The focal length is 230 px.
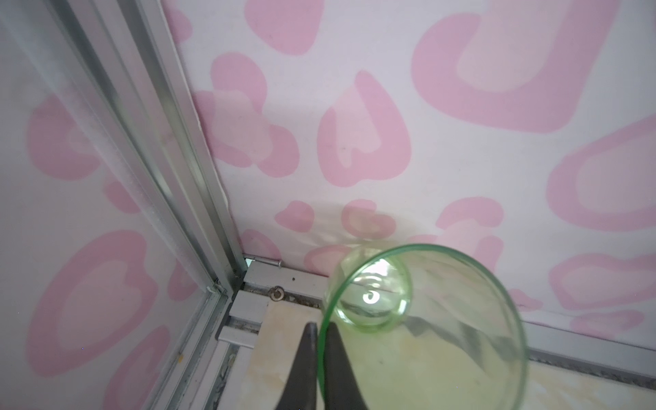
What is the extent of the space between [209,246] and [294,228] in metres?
0.068

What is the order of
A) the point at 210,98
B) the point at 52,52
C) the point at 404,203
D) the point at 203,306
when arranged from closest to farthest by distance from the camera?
the point at 52,52 → the point at 210,98 → the point at 404,203 → the point at 203,306

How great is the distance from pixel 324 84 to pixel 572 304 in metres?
0.250

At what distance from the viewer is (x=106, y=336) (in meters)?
0.143

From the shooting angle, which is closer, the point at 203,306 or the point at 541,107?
the point at 541,107

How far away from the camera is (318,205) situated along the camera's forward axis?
0.170 meters

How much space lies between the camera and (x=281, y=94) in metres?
0.121

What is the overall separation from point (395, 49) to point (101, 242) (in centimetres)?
18.0

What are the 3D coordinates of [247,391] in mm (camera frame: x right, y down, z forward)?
(-45, 110, 145)

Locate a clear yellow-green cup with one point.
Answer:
(425,319)

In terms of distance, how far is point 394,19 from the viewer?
0.091m

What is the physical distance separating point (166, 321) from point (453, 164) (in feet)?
0.784

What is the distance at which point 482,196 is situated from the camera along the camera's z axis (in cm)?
13.6

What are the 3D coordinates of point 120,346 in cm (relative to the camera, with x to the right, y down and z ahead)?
(-13.3, 8.9, 15.4)

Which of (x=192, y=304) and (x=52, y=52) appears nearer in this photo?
(x=52, y=52)

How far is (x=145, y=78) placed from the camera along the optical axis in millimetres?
110

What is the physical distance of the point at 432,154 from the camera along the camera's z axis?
12.5 cm

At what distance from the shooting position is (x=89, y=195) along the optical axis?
0.393 feet
